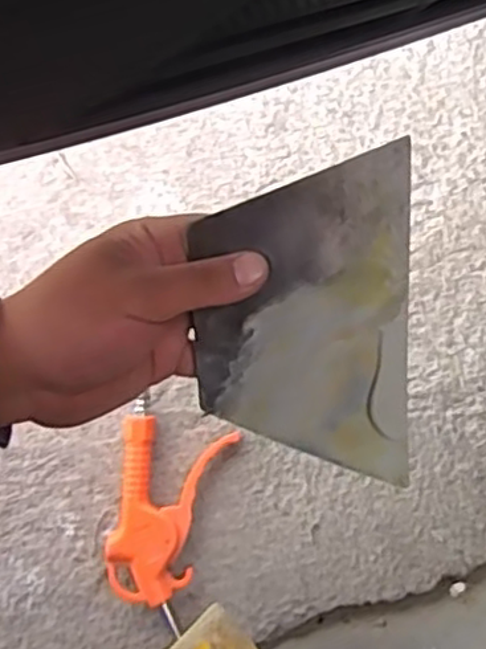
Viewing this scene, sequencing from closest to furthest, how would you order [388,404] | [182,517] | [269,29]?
[269,29] → [388,404] → [182,517]

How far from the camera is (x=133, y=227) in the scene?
1.263 feet

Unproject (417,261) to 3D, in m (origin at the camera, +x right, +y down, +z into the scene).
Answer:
(0.153, -0.056, 0.656)

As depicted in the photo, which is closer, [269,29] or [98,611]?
[269,29]

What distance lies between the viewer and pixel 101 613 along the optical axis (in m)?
0.644

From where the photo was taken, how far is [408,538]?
63.0 cm

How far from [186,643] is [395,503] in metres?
0.186

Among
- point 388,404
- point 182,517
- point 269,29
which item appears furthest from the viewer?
point 182,517

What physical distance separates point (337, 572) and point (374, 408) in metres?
0.284

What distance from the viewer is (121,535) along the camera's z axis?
0.629 metres

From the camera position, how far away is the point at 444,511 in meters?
0.630

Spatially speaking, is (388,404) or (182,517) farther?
(182,517)

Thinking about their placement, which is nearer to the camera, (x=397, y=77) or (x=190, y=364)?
(x=190, y=364)

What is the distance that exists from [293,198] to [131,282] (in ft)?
0.276

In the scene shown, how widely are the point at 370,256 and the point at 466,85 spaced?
395 millimetres

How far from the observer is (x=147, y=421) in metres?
0.631

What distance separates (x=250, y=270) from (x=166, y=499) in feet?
1.057

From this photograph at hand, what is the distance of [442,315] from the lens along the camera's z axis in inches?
25.40

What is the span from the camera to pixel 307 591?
63.3 centimetres

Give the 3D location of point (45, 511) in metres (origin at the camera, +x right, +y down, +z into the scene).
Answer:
(-0.150, 0.142, 0.656)

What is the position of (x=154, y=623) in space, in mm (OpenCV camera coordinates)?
(-63, 224, 640)

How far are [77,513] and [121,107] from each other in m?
0.497

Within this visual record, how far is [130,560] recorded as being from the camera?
2.052 feet
